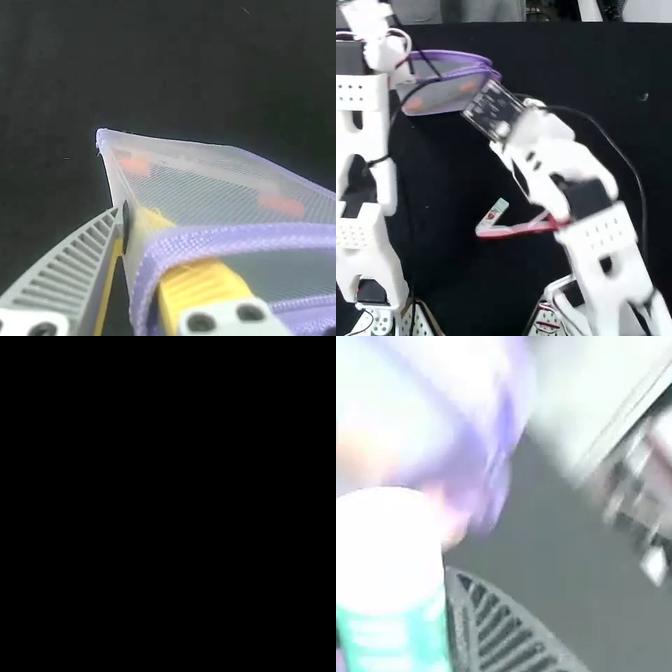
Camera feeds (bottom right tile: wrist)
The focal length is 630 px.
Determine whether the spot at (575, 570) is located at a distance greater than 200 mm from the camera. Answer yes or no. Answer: yes
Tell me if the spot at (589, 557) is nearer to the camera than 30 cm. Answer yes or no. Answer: no
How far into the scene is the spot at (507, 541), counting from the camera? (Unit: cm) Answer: roughly 41.0 cm
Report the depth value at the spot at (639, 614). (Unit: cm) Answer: roughly 44.8 cm
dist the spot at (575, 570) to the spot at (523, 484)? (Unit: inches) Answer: roughly 2.7 in
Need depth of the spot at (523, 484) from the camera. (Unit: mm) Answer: roughly 445 mm
